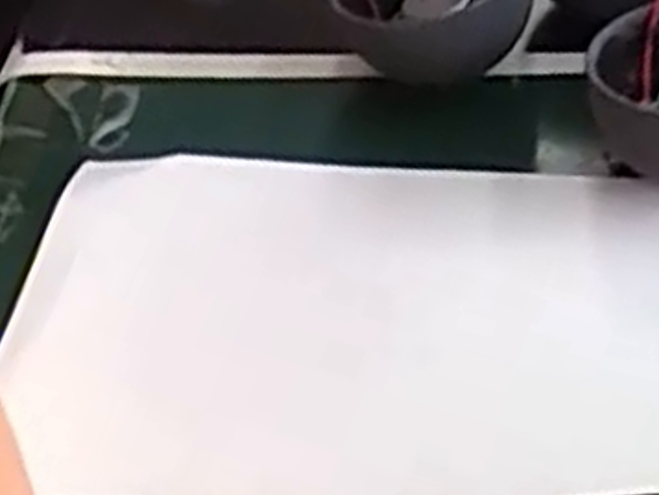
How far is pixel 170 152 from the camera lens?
16.20 inches

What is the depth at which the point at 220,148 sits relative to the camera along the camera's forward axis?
16.18 inches

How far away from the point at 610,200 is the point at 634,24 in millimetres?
50

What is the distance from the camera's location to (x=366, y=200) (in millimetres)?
395

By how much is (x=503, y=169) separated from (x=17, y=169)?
0.143 metres

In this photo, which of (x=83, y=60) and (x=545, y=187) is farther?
(x=83, y=60)

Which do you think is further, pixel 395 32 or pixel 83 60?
pixel 83 60

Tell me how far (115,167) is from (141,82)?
4.4 cm

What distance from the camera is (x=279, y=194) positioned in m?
0.397

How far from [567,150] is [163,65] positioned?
134 millimetres

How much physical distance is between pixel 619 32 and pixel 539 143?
1.67 inches

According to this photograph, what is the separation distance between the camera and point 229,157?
1.329 ft

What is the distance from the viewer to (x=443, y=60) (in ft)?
1.332

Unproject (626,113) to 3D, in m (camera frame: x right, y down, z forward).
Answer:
(0.078, -0.035, 0.359)

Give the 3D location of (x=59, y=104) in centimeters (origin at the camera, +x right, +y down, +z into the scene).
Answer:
(-8.4, -4.4, 44.1)

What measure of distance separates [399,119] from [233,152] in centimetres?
5.0

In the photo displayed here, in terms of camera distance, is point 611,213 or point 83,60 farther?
point 83,60

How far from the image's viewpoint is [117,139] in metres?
0.421

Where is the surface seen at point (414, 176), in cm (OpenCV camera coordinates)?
(2.4, -2.0, 39.5)

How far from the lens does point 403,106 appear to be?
0.421 meters

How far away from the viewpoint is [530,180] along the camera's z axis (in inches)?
15.31
